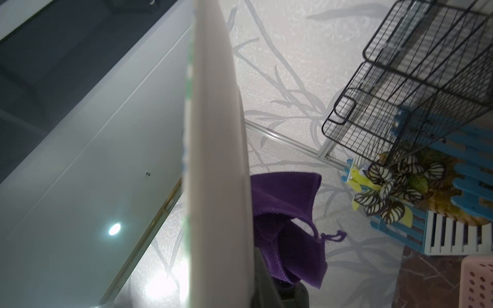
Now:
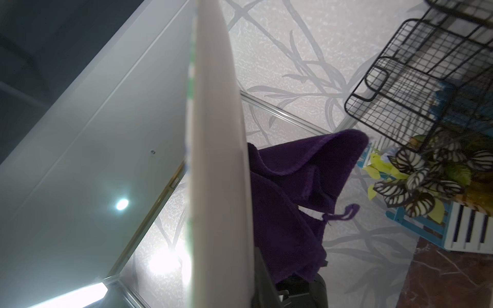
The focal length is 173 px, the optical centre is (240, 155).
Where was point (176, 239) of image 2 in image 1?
[173, 261]
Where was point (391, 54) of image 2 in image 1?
[356, 86]
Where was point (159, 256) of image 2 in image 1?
[156, 279]
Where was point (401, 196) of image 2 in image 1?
[377, 205]
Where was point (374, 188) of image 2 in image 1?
[355, 199]
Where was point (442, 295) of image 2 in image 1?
[427, 299]
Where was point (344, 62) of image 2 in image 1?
[322, 91]
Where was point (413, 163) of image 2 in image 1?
[383, 176]
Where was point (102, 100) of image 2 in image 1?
[100, 126]
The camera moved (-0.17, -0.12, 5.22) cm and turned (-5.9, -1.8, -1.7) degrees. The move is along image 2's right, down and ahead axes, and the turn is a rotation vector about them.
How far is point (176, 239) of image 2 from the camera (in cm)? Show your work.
In image 1: (173, 261)
Lens distortion: small, but non-square pixels can throw off triangulation
Depth ≈ 80.5 cm
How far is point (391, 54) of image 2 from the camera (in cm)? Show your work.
In image 1: (356, 86)
Lens distortion: small, but non-square pixels can throw off triangulation
Depth ≈ 39.4 cm
